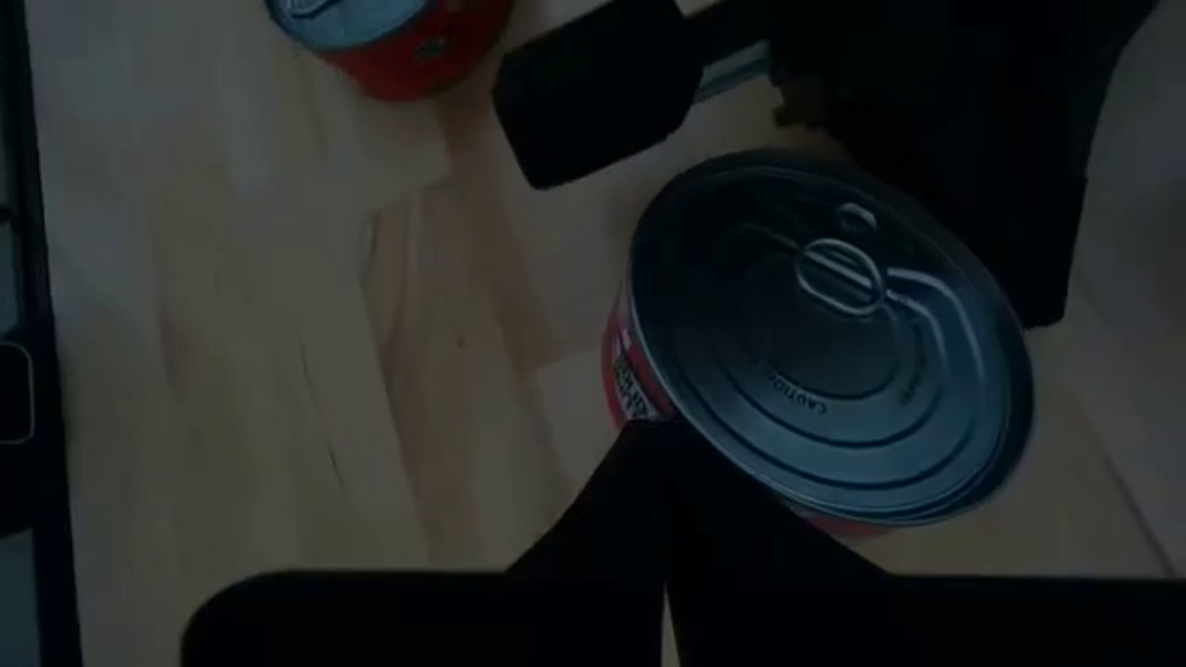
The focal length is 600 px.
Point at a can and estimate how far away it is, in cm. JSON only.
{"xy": [812, 332], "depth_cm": 11.4}
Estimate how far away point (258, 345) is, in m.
0.223
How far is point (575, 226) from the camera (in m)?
0.196
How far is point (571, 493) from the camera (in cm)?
18.0
